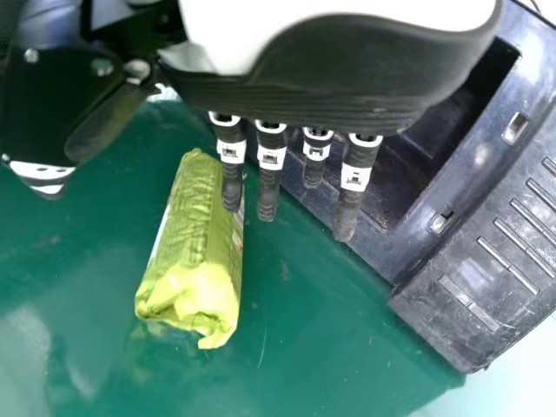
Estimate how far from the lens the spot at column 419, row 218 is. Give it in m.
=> Approx. 0.246 m.
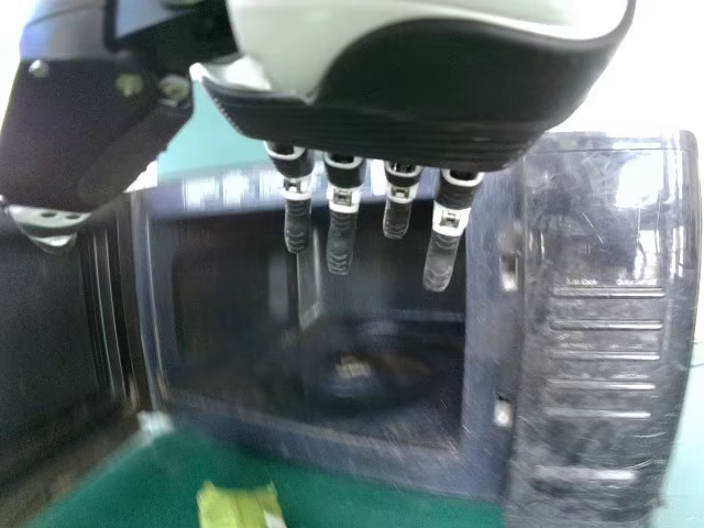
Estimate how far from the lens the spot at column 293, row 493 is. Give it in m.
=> Approx. 0.270 m.
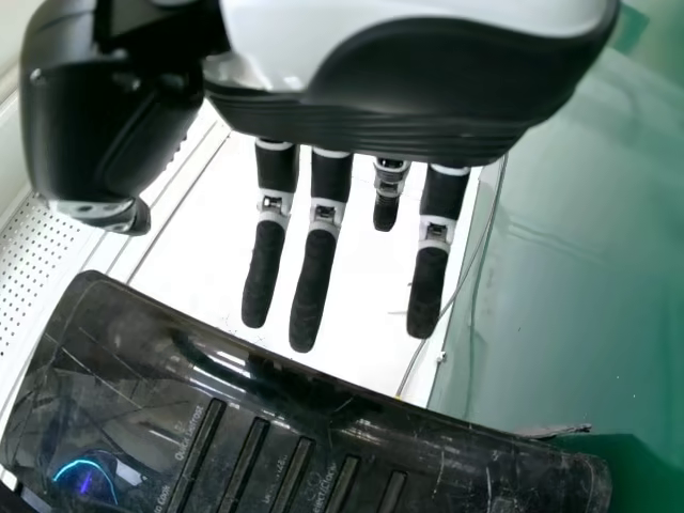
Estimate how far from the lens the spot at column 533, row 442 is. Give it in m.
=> Approx. 0.124 m.
